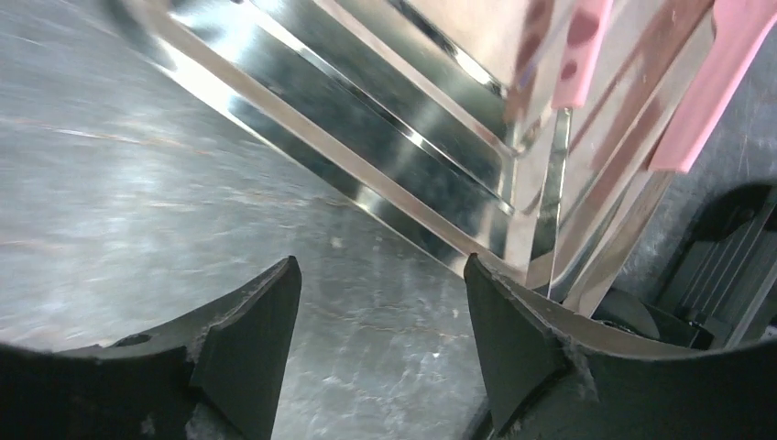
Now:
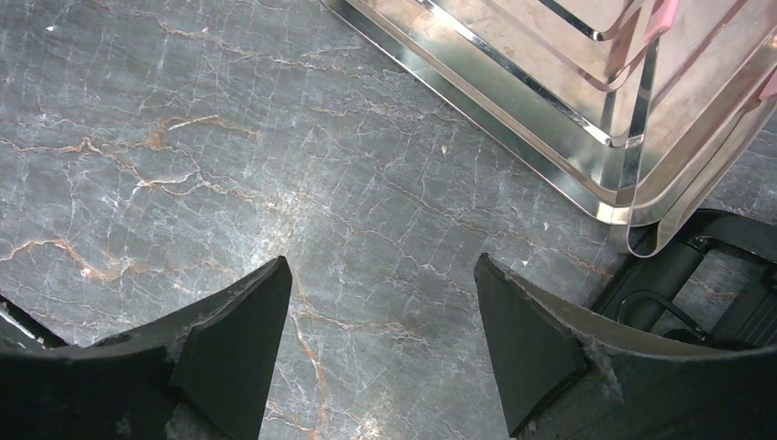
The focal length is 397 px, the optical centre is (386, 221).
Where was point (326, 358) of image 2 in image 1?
out of view
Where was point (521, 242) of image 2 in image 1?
[431, 334]
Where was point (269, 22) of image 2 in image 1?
[42, 69]
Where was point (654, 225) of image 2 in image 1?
hidden
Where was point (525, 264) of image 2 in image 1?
[436, 356]
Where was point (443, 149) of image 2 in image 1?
[335, 242]
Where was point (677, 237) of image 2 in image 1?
hidden
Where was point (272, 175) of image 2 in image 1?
[100, 303]
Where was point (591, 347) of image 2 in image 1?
on the gripper
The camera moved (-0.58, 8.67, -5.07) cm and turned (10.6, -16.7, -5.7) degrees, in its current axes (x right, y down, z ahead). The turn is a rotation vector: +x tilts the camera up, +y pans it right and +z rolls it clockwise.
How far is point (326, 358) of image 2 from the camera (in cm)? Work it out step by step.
Same point in image 1: out of view, so can't triangulate
Depth ≈ 23.1 cm
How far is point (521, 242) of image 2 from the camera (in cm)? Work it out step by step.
Same point in image 1: (431, 334)
Lens distortion: small
Without the rotation = (431, 334) rotated by (-10.6, 16.7, 5.7) degrees = (547, 443)
Shift in y = 443 - 242 = 201 px
Pixels from centre = 443 - 221 = 222 px
Depth = (focal length * move down - pixels from centre * move ahead) / shift = (397 * 8.67 - 222 * (-5.07)) / 201 = (3441.99 - (-1125.54)) / 201 = 4567.53 / 201 = 22.7 cm
